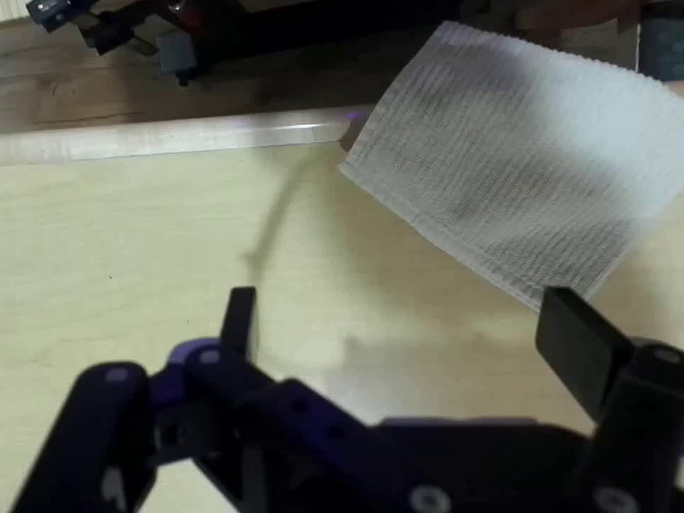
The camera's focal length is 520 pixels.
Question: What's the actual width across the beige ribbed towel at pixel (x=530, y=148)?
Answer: 21.1 cm

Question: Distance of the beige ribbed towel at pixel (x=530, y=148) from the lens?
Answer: 38.2 cm

